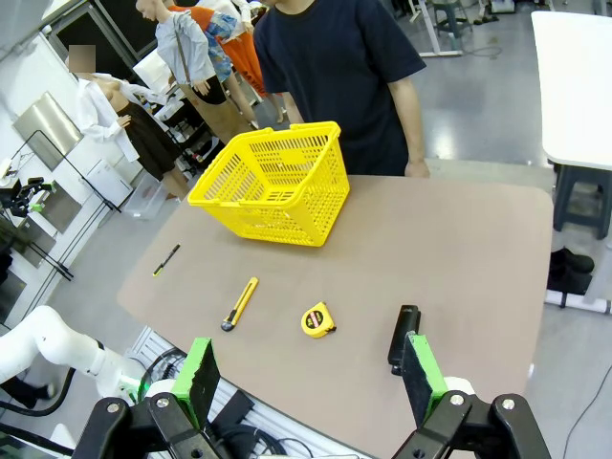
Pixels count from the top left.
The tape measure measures 63 mm across.
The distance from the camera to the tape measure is 653 mm.
